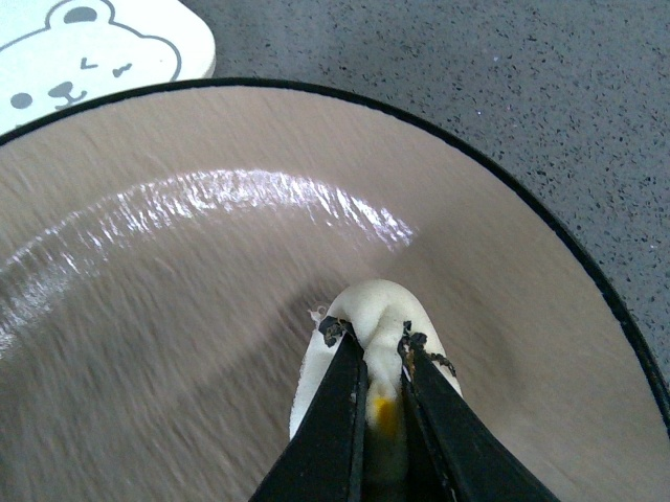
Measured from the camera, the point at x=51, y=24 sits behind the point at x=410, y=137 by 9.0 cm.
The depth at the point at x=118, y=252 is 13.5 cm.
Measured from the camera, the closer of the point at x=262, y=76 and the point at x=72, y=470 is the point at x=72, y=470.
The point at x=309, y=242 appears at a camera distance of 14.1 cm.
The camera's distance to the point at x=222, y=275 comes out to 13.7 cm.
